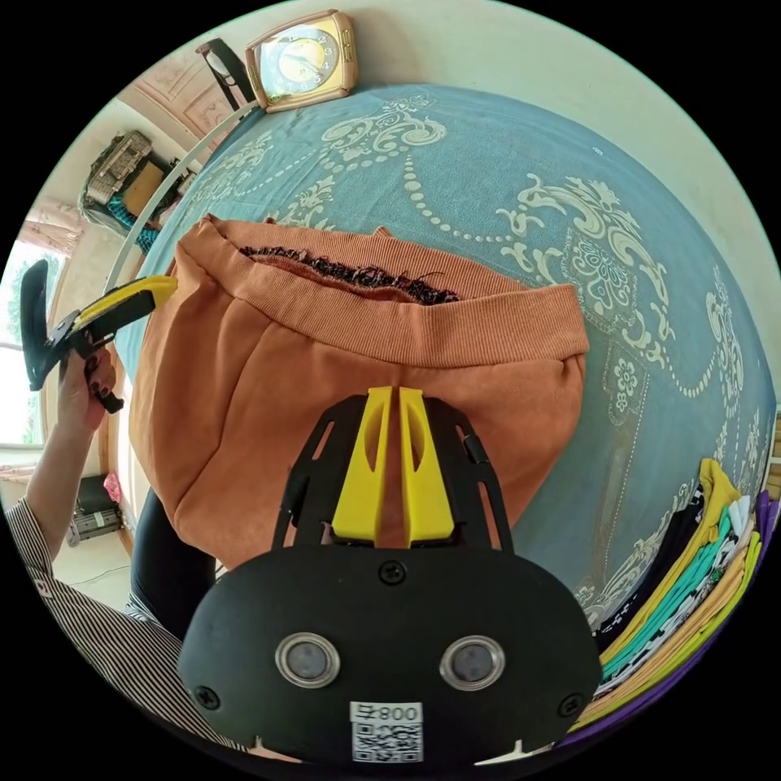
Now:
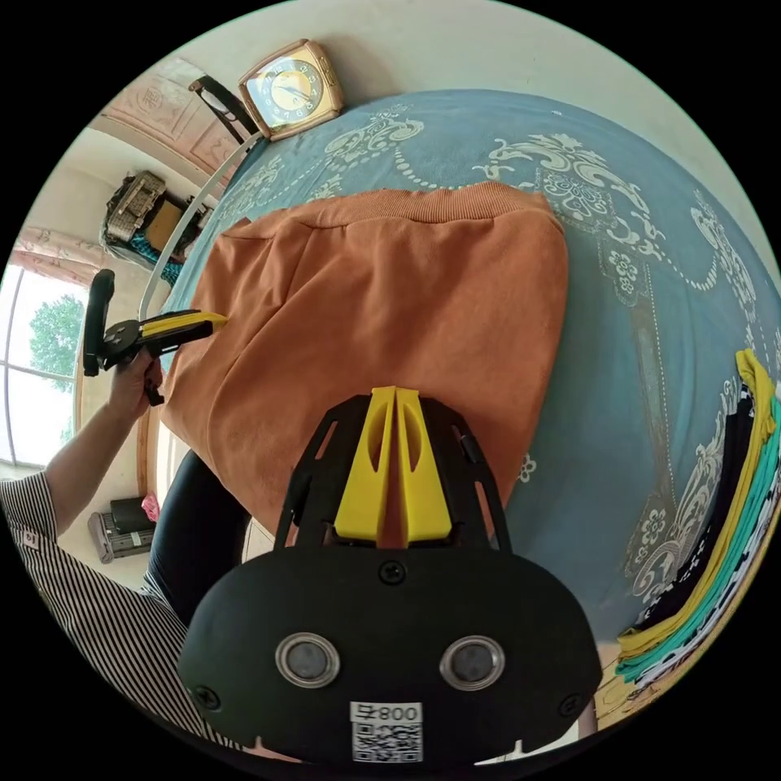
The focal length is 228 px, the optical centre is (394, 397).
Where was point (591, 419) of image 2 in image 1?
[547, 526]
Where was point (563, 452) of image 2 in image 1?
[516, 550]
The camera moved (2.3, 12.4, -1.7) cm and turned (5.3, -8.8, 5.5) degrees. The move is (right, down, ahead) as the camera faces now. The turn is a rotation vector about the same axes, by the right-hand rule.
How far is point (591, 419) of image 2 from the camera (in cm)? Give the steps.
In image 1: (547, 526)
Lens distortion: too large to triangulate
Estimated depth ≈ 17.4 cm
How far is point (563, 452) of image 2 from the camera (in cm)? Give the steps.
In image 1: (516, 550)
Lens distortion: too large to triangulate
Estimated depth ≈ 18.1 cm
